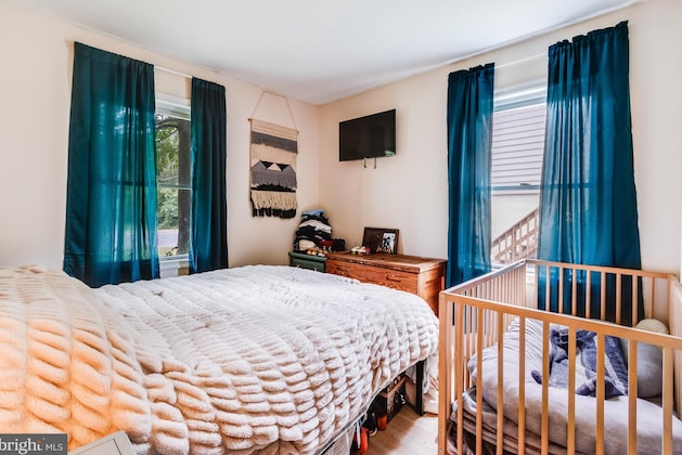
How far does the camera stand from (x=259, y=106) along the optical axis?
3405mm

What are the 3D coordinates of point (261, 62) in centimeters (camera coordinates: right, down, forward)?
(-70, -147, 281)

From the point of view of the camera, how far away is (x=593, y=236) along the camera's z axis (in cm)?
209

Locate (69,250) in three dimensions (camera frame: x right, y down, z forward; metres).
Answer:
(-1.94, 0.17, 2.26)

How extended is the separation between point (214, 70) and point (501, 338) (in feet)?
10.5

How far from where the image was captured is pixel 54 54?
2212 mm

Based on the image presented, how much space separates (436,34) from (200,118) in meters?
2.11

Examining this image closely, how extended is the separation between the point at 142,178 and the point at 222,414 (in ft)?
7.36

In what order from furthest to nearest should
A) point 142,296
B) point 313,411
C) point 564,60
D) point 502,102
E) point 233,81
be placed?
1. point 233,81
2. point 502,102
3. point 564,60
4. point 142,296
5. point 313,411

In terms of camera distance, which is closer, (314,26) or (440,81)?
(314,26)

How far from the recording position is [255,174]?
11.0ft

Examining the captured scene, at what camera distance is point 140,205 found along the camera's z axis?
8.29ft

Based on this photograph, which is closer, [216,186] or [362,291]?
[362,291]

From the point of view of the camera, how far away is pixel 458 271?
2.72 metres

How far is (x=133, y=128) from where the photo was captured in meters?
2.50

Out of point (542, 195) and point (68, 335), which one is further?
point (542, 195)

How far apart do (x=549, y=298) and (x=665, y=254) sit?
0.67m

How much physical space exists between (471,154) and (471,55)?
843 mm

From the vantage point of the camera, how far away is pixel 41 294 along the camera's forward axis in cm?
106

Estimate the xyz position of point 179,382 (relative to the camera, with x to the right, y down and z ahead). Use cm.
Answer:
(-48, 46, 94)

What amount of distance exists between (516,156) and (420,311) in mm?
1594

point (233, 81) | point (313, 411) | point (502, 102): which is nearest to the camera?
point (313, 411)

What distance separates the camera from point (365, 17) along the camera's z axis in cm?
214
